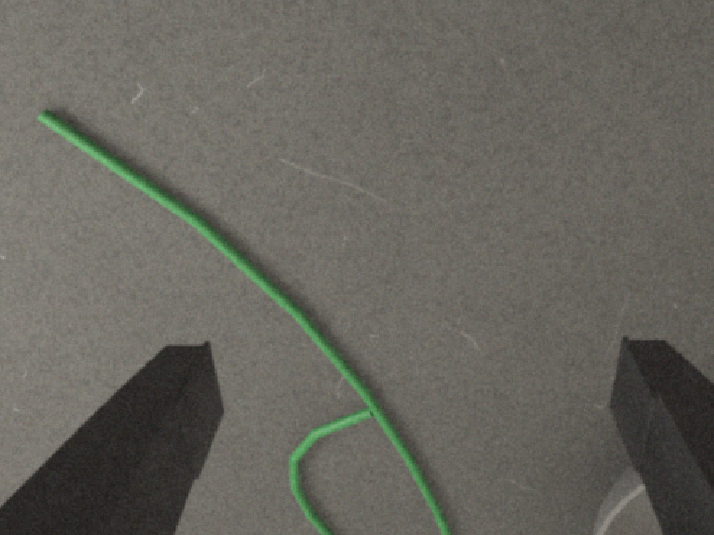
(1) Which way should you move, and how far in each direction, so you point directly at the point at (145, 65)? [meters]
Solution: Just 0.088 m to the left and 0.033 m up.
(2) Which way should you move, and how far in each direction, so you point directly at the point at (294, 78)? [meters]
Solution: Just 0.040 m to the left and 0.028 m up.
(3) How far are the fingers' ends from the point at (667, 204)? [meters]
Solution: Around 0.147 m, I'd say.
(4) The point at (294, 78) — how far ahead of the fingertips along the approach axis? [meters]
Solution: That'd be 0.110 m.
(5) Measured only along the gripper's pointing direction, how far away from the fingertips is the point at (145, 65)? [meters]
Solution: Looks like 0.110 m.
